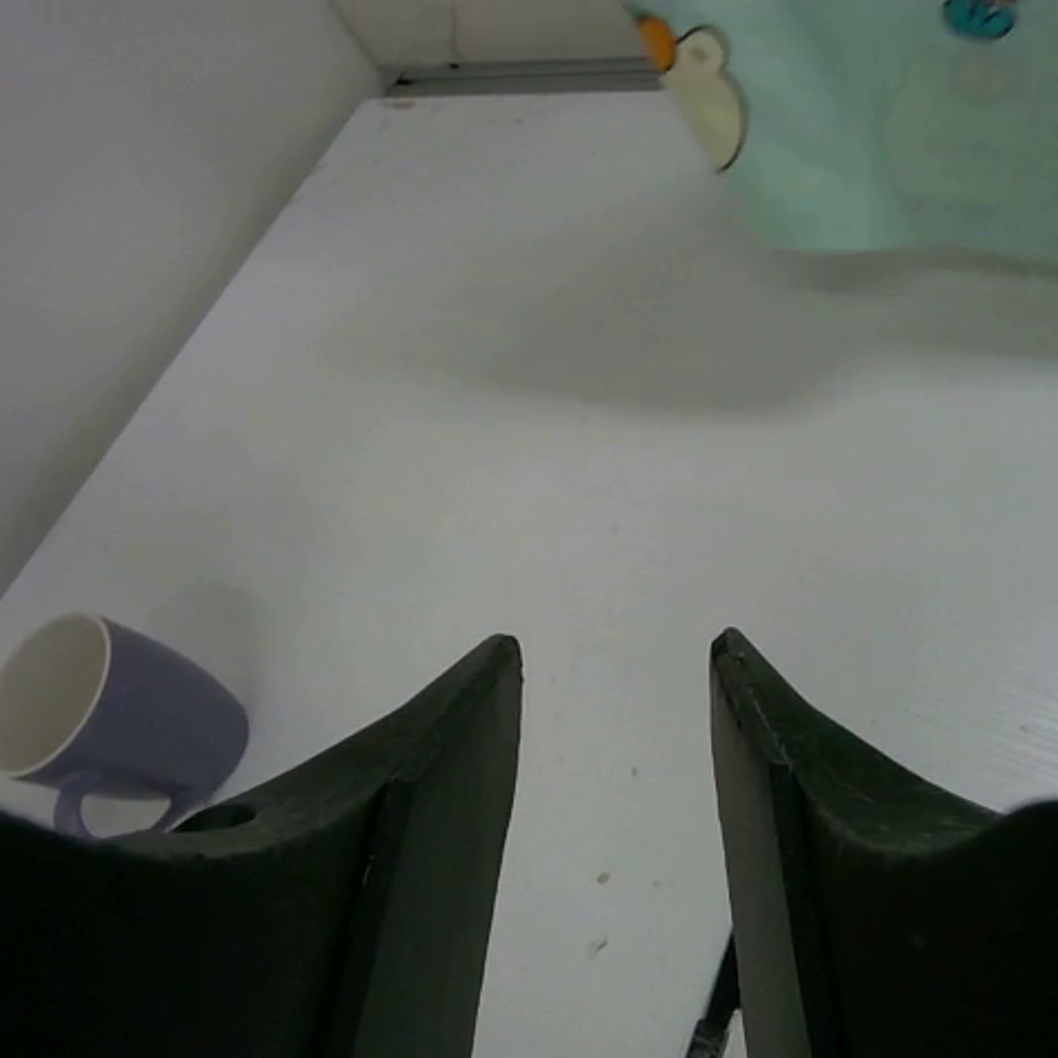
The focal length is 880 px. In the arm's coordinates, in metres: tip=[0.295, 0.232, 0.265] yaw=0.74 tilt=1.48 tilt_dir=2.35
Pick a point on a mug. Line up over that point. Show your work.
Mug: pixel (98, 710)
Spot straight below the gripper: (862, 916)
Error right in the image ~ -0.311 m
Error up in the image ~ 0.091 m
Image right, in the arm's axes = (cos(yaw), sin(yaw)) = (cos(0.74), sin(0.74)) = (0.738, 0.674)
Image up, in the arm's axes = (-sin(yaw), cos(yaw)) = (-0.674, 0.738)
Move = error right * image right + error up * image up = -0.311 * (0.738, 0.674) + 0.091 * (-0.674, 0.738) = (-0.291, -0.142) m
Target = tip + move = (0.295, 0.232) + (-0.291, -0.142) = (0.004, 0.090) m
Length of the move = sqrt((-0.291)**2 + (-0.142)**2) = 0.324 m
Lined up to begin with (within 0.02 m)? 0.324 >= 0.02, so no
